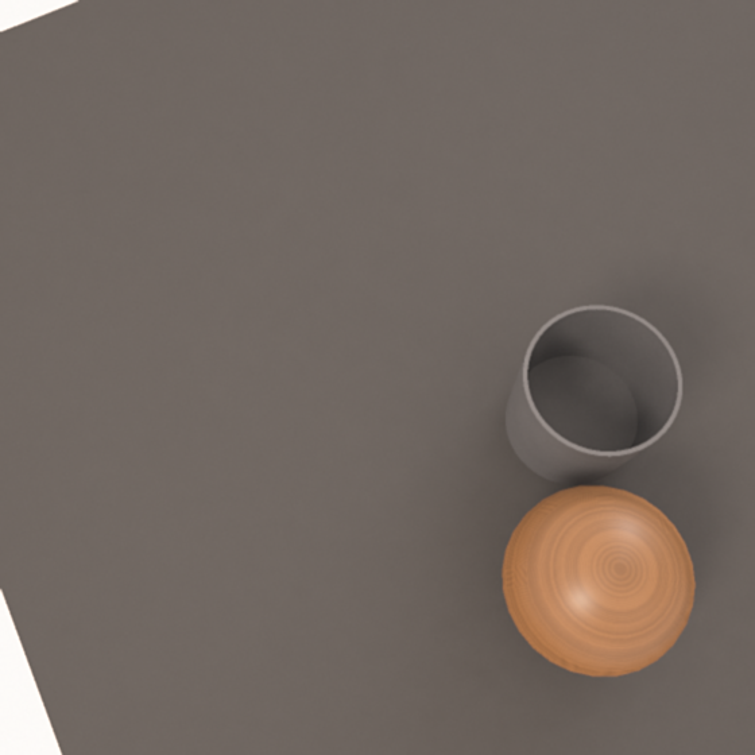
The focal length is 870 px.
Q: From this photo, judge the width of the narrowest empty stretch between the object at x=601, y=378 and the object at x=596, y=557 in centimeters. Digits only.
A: 0.6
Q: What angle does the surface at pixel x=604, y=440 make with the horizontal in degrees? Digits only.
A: 0
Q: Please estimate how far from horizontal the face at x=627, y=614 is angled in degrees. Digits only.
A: 23
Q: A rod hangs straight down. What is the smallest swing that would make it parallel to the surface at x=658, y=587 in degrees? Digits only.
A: 66
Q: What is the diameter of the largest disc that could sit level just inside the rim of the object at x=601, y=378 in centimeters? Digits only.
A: 4.6
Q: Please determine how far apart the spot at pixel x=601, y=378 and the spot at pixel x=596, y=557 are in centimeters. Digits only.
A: 8.5
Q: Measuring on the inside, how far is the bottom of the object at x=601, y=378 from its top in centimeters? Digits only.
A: 4.0
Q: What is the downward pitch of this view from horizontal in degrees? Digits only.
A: 72
